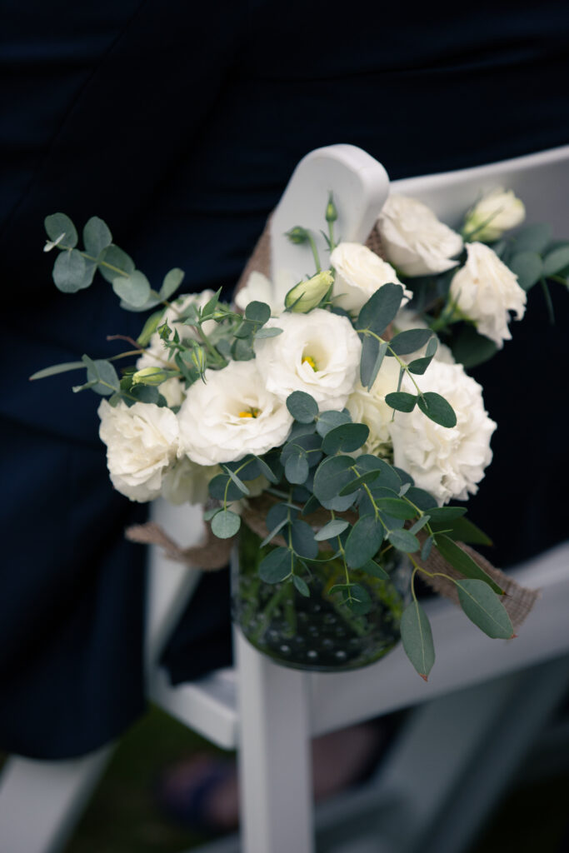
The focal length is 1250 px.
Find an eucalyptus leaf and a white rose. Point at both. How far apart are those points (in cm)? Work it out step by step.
Eucalyptus leaf: pixel (417, 638), depth ~ 59.7 cm
White rose: pixel (442, 443), depth ~ 59.6 cm
Difference across the image ~ 9.4 cm
Depth difference = 59.7 - 59.6 = 0.1 cm
Straight-line distance = sqrt(difference across the image**2 + depth difference**2) = sqrt(9.4**2 + 0.1**2) = 9.4 cm
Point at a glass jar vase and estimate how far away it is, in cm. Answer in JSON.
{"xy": [317, 612], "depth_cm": 70.3}
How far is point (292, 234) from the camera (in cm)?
68.3
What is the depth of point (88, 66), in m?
0.695
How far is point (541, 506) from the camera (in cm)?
87.8
